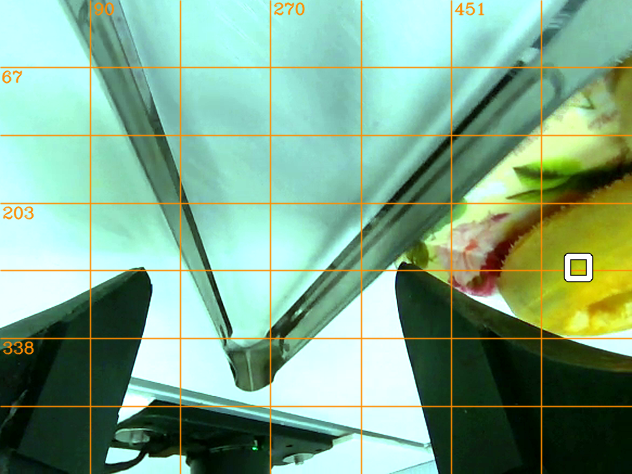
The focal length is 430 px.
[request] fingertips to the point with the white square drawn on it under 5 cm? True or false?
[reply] False.
